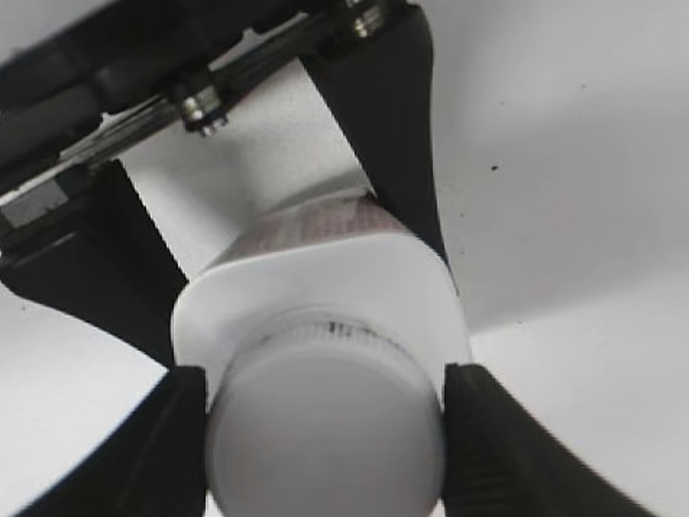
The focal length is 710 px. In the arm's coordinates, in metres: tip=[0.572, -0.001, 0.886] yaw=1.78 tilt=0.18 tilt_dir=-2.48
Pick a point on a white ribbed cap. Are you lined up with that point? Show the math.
White ribbed cap: at (322, 451)
Where the gripper would land: (327, 420)
Offset right in the image ≈ 0.000 m
Offset up in the image ≈ 0.005 m, ignoring height (the point only appears below the landing spot because of the viewpoint)
Image right, in the arm's axes = (cos(yaw), sin(yaw)) = (cos(1.78), sin(1.78)) = (-0.208, 0.978)
Image up, in the arm's axes = (-sin(yaw), cos(yaw)) = (-0.978, -0.208)
Move = offset right × image right + offset up × image up = 0.000 × (-0.208, 0.978) + 0.005 × (-0.978, -0.208) = (-0.005, -0.001) m
New position = tip + move = (0.572, -0.001) + (-0.005, -0.001) = (0.567, -0.002) m
Distance to move = √((-0.005)² + (-0.001)²) = 0.005 m
Lined up (within 0.02 m)? 0.005 < 0.02, so yes
